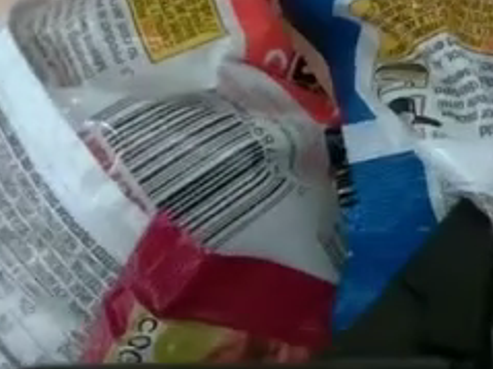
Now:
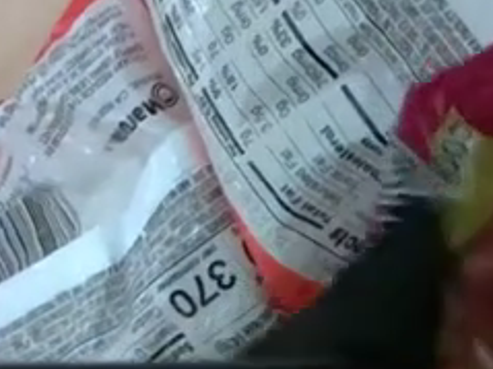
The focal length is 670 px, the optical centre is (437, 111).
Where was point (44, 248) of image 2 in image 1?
out of view
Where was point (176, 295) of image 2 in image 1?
out of view
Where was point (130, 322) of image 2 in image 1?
out of view
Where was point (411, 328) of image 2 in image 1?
on the gripper
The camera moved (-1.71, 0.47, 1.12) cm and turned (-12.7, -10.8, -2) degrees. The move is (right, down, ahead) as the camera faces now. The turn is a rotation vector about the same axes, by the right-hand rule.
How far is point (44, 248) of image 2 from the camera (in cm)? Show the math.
In image 1: out of view, so can't triangulate
Depth ~ 14.3 cm
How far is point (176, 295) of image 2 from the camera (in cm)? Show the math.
In image 1: out of view, so can't triangulate
Depth ~ 12.4 cm
